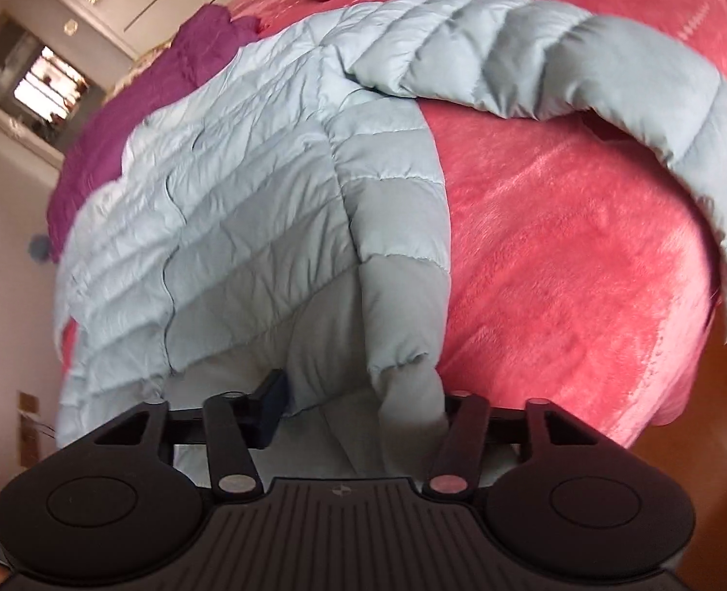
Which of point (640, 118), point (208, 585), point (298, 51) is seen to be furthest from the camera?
point (298, 51)

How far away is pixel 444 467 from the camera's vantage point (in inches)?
2.53

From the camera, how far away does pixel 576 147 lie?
0.173m

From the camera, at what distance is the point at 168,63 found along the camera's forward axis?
51.6cm

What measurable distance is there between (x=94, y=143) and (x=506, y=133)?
2.302 feet

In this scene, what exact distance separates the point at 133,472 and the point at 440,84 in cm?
25.8

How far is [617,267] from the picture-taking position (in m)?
0.140

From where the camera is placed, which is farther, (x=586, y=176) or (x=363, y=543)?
(x=586, y=176)

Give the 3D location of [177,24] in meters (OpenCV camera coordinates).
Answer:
(-1.179, -1.751, 1.631)

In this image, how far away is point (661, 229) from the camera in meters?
0.135

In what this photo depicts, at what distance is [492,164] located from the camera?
0.196 meters

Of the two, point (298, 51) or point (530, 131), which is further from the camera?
point (298, 51)

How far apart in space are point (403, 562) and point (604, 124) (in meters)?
0.236

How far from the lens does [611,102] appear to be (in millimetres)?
138

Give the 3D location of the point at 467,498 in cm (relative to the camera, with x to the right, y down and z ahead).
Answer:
(1.9, 3.6, 5.6)

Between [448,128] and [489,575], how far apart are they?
241 mm

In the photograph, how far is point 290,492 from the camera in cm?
5.7

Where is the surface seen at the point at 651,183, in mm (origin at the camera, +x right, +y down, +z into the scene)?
(154, -62, 144)

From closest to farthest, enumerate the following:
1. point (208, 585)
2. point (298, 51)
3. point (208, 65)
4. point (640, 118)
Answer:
point (208, 585), point (640, 118), point (298, 51), point (208, 65)

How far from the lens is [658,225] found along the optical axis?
0.447ft

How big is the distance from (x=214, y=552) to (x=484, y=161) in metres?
0.219

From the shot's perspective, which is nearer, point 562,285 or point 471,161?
point 562,285

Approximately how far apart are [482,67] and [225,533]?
27.3 centimetres
